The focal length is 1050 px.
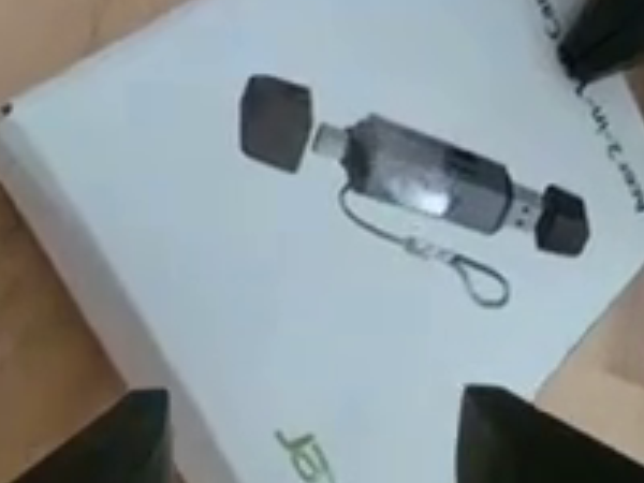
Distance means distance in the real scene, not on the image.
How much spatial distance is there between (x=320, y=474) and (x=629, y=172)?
0.321 ft

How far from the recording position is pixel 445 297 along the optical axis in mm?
171

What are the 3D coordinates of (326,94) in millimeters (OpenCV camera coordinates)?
(0, -22, 161)

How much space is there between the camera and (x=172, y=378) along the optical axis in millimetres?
138

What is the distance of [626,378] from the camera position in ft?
0.725

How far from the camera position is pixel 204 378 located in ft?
0.460

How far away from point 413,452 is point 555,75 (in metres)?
0.079

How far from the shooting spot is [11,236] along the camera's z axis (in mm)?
144

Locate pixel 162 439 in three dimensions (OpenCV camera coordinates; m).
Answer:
(-0.014, 0.018, 0.093)

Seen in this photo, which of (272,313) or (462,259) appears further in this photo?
(462,259)

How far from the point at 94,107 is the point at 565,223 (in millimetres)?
95

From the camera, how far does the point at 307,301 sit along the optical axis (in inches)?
6.01

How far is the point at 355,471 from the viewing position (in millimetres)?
154

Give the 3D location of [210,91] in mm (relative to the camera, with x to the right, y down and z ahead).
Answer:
(-16, -21, 147)

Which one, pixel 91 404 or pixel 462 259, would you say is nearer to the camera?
pixel 91 404

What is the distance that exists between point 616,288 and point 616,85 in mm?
41

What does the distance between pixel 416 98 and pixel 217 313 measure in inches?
2.13

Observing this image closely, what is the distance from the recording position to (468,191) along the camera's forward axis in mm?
178

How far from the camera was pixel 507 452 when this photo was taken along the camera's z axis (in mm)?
92
